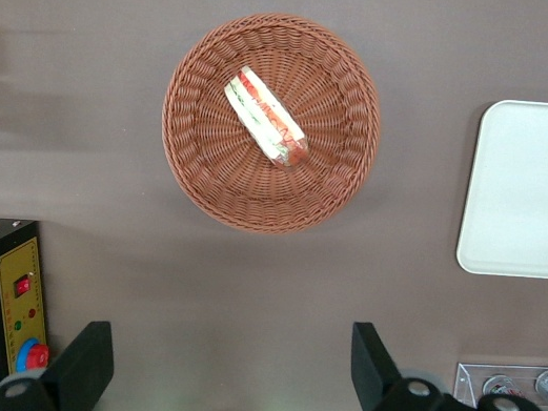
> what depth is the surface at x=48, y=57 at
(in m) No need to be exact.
0.58
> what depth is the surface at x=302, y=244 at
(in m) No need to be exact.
0.65
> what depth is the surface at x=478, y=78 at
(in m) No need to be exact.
0.59
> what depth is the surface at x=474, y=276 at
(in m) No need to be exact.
0.66
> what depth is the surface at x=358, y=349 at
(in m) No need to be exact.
0.14
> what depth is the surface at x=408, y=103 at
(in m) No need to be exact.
0.59
